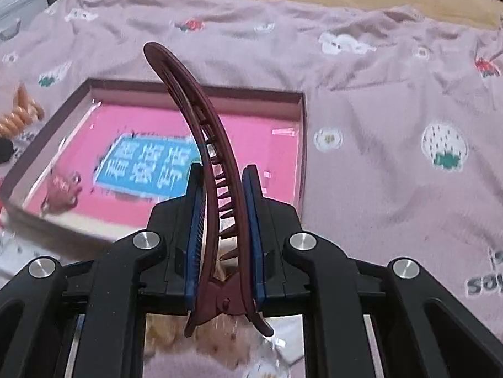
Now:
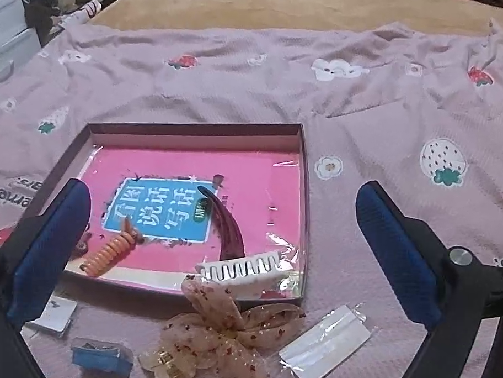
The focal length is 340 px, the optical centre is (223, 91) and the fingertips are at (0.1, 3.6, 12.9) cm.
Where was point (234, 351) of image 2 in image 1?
[216, 318]
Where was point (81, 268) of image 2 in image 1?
[68, 221]
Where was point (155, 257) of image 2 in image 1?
[144, 215]
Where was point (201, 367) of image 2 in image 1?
[180, 332]
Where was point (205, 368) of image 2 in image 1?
[185, 334]
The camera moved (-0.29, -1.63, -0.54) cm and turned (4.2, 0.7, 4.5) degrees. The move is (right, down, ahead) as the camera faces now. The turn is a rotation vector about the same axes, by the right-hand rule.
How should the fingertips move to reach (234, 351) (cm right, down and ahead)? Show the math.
Match in image 1: (216, 318)
Lens distortion: too large to triangulate
Depth ≈ 19.5 cm
Right of the camera ≈ 0.9 cm
Down from the camera ≈ 19.0 cm
From the fingertips = (right, down, depth) - fingertips = (0.9, 19.0, 19.5) - (0.1, 3.6, 12.9) = (0.8, 15.4, 6.6) cm
Between the fingers? no
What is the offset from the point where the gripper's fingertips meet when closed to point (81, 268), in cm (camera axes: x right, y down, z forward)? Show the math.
Match in image 1: (68, 221)
Lens distortion: too large to triangulate
Depth ≈ 28.7 cm
Right of the camera ≈ -14.3 cm
Down from the camera ≈ 17.8 cm
From the fingertips = (right, down, depth) - fingertips = (-14.3, 17.8, 28.7) - (0.1, 3.6, 12.9) = (-14.4, 14.2, 15.8) cm
Between the fingers? no
